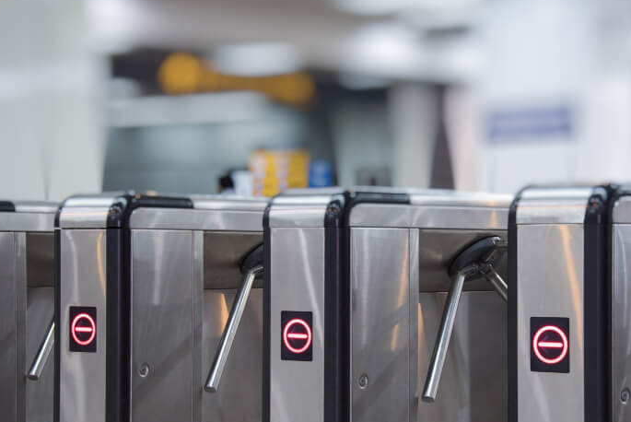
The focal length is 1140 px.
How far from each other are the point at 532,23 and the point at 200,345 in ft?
11.0

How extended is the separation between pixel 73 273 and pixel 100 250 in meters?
0.12

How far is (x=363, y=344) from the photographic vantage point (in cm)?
306

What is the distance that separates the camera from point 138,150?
22.2 ft

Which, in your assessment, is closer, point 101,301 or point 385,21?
point 101,301

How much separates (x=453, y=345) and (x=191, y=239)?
93 centimetres

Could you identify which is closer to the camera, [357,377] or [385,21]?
[357,377]

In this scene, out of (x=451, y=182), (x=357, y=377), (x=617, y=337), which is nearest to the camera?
(x=617, y=337)

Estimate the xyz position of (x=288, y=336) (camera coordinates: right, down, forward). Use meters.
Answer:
(-0.07, 0.34, 3.05)

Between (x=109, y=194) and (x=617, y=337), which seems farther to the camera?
(x=109, y=194)

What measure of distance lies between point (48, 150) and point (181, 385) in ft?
9.95

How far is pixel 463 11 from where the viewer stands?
245 inches

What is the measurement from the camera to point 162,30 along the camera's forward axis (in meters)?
6.86

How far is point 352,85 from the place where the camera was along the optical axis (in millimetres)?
6474

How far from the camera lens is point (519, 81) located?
19.9 ft

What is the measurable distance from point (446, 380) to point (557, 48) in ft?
8.72

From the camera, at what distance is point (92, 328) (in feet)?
11.3

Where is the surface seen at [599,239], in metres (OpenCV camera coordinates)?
(0.62, 0.06, 2.47)

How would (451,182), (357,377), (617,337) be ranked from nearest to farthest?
(617,337), (357,377), (451,182)

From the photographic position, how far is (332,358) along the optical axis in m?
3.00

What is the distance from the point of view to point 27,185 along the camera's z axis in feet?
20.4

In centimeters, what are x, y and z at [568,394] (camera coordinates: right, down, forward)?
(56, 41, 251)

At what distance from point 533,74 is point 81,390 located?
134 inches
